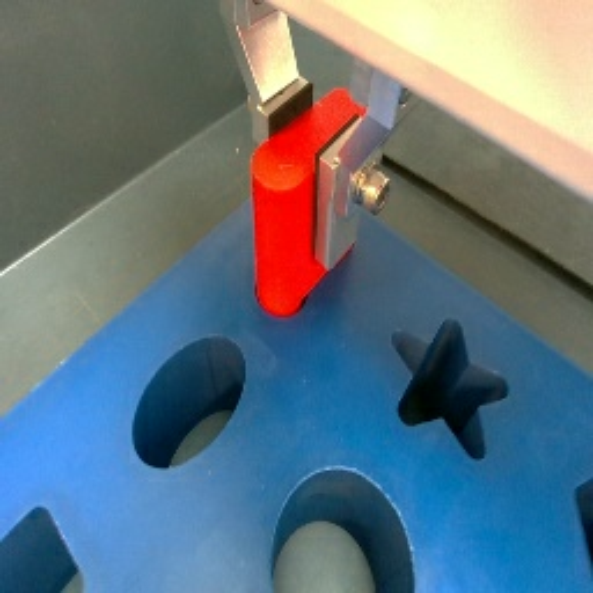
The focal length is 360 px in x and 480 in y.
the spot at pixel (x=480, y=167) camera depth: 25 centimeters
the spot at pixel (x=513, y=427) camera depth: 13 centimeters
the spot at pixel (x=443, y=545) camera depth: 11 centimeters
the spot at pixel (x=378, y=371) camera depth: 14 centimeters
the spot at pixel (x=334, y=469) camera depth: 12 centimeters
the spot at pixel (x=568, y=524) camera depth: 12 centimeters
